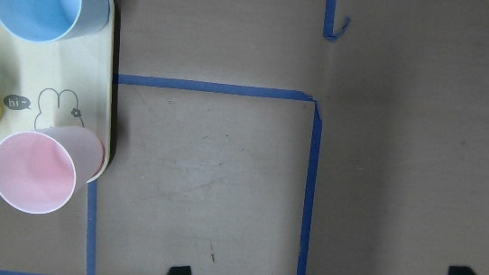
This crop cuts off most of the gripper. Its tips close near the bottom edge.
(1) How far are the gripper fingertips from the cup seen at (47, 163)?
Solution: Roughly 38.2cm
